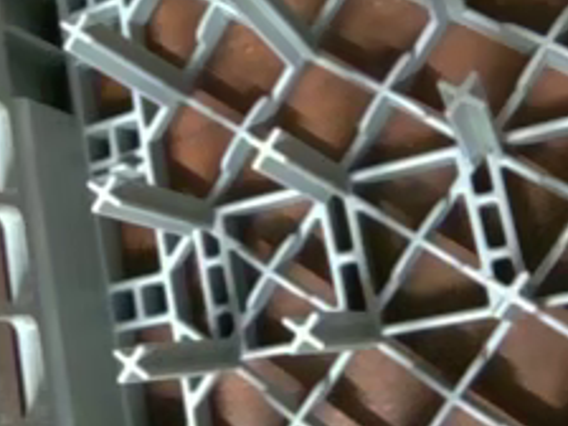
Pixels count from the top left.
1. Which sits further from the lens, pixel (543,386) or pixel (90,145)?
pixel (90,145)
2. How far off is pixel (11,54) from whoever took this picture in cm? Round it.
31 cm
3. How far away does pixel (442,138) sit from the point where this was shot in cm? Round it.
30 cm
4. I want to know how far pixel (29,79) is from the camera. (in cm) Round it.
31 cm
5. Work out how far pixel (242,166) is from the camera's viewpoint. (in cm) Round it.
32 cm
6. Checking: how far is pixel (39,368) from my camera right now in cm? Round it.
27 cm
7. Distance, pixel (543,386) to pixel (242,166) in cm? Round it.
13 cm
